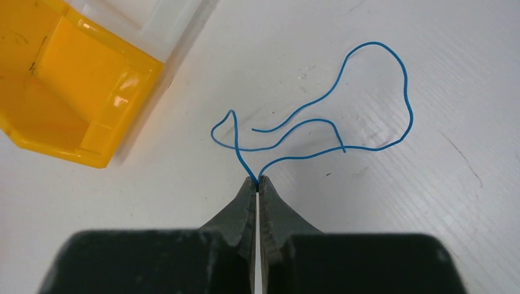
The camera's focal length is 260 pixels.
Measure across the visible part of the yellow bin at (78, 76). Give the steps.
Actual span ≈ 12.1 cm
Edges: (17, 144), (90, 20)
Apparent span = √((90 − 17)² + (144 − 20)²) = 144 px
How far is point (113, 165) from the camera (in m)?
0.295
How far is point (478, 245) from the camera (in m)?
0.195
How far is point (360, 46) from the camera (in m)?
0.220
